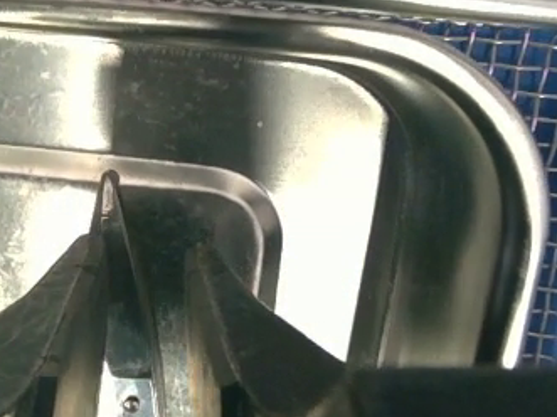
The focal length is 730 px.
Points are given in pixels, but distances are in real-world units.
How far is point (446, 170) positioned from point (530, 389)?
11.7 centimetres

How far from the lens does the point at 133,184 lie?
150 millimetres

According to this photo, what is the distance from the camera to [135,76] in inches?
5.67

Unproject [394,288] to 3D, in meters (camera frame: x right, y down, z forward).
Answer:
(0.024, 0.017, 0.162)

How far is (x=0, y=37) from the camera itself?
0.14 m

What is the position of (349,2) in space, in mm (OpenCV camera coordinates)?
(8, -24, 86)

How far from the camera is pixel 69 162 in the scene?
0.15 m

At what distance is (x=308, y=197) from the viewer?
0.15m

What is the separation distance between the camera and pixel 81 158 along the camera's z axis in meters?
0.15

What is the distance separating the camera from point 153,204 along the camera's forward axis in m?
0.15

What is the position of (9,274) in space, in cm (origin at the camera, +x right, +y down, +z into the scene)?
(-5.9, 1.5, 15.4)

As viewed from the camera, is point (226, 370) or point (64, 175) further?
point (64, 175)

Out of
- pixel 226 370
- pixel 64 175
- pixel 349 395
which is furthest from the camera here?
pixel 64 175

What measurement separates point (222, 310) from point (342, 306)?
0.207 feet

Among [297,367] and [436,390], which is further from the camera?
[297,367]

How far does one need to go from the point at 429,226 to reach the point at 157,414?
7.2 centimetres

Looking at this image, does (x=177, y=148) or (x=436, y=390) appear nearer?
(x=436, y=390)

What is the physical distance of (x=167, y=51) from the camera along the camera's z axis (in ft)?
0.47

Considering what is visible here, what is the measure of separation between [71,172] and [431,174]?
0.07m

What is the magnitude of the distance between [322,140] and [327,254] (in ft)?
0.08

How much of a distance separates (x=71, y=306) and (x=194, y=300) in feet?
0.06

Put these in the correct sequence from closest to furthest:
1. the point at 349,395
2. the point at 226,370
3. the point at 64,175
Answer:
the point at 349,395 → the point at 226,370 → the point at 64,175

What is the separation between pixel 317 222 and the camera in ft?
0.52
